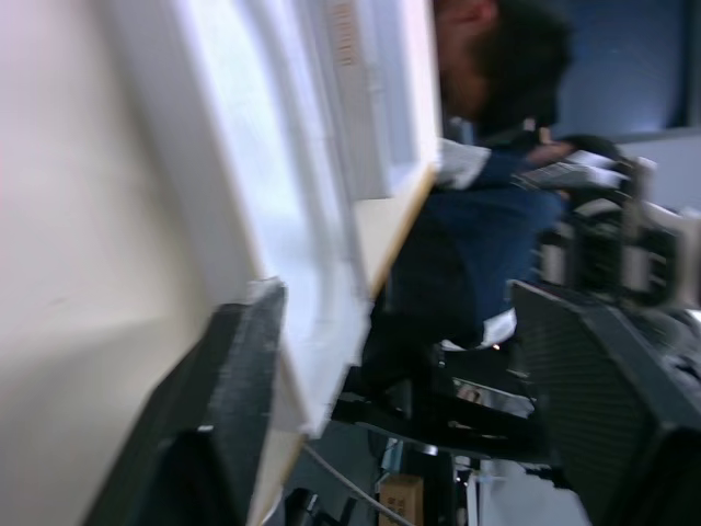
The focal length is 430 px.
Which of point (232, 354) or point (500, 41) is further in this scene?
point (500, 41)

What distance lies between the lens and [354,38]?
8.36 inches

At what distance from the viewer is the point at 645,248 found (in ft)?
0.69

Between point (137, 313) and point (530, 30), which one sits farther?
point (530, 30)

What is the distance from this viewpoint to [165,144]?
0.11 m

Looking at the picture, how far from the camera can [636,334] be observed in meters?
0.07

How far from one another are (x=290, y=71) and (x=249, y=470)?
134 millimetres

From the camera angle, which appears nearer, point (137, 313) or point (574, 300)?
point (574, 300)

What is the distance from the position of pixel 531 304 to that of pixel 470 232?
804 millimetres

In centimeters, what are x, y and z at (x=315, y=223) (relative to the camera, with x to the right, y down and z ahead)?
(-1.5, -1.8, 18.4)

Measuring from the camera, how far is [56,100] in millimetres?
90

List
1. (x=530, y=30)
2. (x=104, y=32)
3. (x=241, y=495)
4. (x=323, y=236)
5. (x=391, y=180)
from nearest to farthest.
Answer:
(x=241, y=495)
(x=104, y=32)
(x=323, y=236)
(x=391, y=180)
(x=530, y=30)

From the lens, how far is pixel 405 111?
0.29 metres

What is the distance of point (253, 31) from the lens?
13.8 centimetres

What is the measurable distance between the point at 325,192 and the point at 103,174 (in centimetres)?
10.3

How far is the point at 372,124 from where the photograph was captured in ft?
0.75

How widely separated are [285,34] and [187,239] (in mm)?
84

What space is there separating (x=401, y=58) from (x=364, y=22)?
62mm

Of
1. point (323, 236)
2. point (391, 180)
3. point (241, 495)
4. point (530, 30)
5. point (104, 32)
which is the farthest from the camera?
point (530, 30)

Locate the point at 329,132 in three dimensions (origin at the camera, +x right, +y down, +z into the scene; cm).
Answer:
(-1.0, -6.1, 19.7)

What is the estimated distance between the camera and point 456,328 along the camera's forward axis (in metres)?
0.83

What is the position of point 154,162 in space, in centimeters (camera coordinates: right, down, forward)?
(-5.0, -2.6, 10.9)
